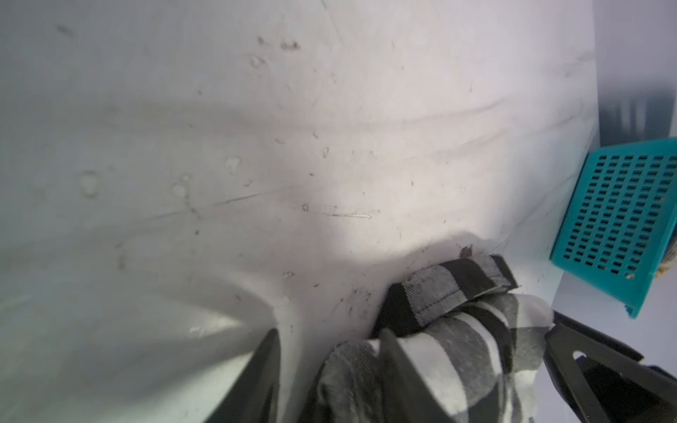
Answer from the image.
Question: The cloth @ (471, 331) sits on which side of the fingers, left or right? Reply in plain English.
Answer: The cloth @ (471, 331) is positioned to the gripper's right.

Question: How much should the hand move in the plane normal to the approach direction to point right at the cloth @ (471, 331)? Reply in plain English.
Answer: To center the cloth @ (471, 331) on the tool axis, the gripper moves 0.076 m right and 0.026 m down.

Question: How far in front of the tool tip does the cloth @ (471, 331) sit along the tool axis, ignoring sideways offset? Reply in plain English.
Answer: Measured along the approach axis, the fingertips are short of the cloth @ (471, 331) by 0.026 m.

